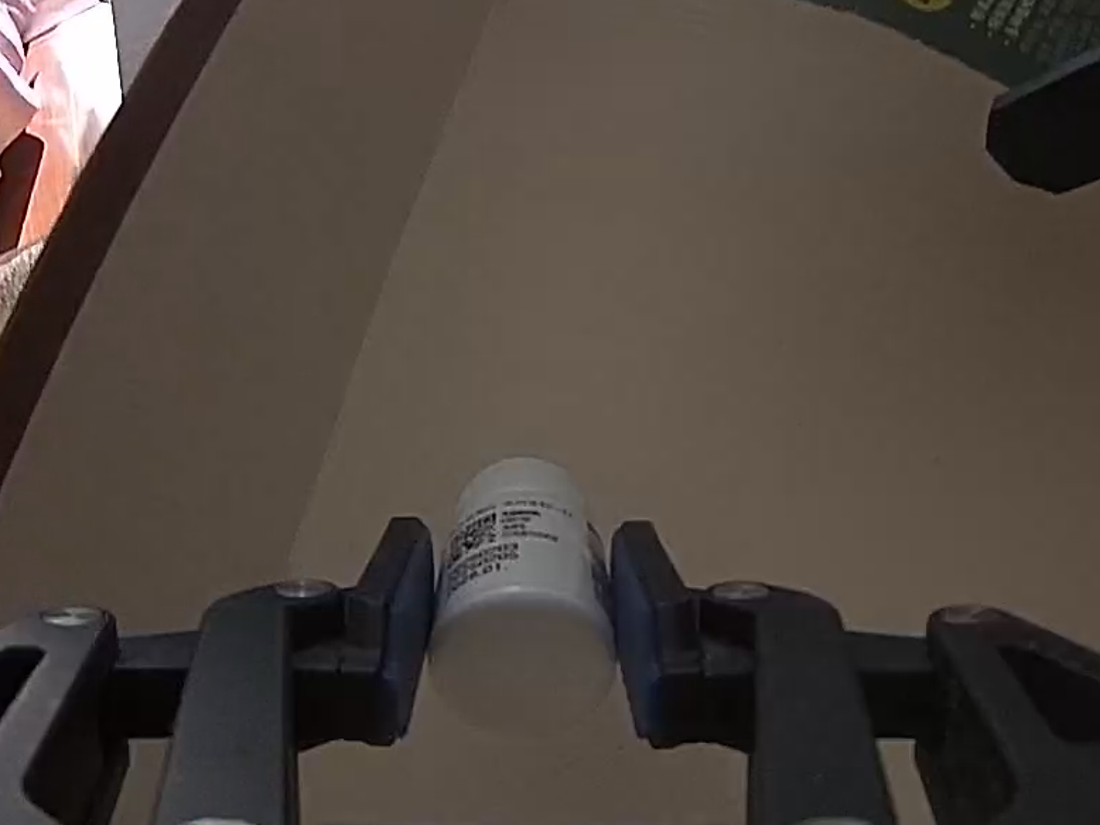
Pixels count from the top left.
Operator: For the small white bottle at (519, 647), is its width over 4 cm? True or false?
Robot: false
